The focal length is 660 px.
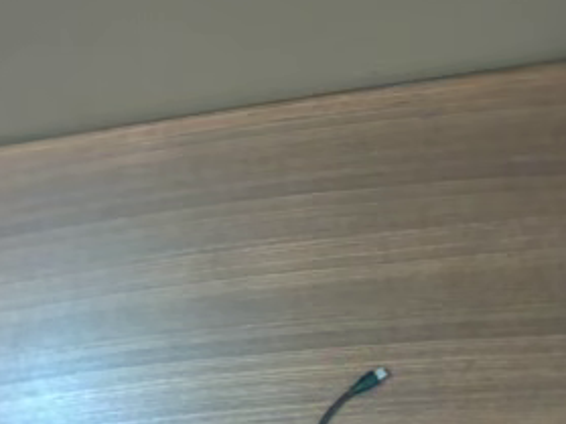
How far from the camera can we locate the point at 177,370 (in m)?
0.520

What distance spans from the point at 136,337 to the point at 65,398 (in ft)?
0.245

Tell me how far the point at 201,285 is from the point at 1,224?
0.711 feet

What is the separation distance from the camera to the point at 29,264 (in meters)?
0.597

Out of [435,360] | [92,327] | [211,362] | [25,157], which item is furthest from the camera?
[25,157]

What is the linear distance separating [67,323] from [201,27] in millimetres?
270

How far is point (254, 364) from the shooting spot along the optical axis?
50.7 centimetres

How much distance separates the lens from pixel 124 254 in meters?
0.578

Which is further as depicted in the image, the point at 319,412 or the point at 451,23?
the point at 451,23

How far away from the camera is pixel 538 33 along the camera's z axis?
537 millimetres

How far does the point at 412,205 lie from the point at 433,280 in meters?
0.067

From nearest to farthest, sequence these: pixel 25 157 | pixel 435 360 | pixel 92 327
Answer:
pixel 435 360
pixel 92 327
pixel 25 157

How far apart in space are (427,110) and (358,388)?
24.6cm

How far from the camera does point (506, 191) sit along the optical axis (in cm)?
52.1

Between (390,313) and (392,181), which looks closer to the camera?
(390,313)

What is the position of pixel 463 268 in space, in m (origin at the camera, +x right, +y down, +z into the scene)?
(0.139, 0.044, 0.501)

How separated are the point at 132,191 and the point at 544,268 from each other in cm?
35.8

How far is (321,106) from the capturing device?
0.598 m

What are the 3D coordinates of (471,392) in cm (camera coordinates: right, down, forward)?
(13.6, 13.0, 46.0)

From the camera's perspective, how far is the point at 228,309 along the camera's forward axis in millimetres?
533

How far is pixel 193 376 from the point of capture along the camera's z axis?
0.515m

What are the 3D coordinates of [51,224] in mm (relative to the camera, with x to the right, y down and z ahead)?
(-211, 12, 611)
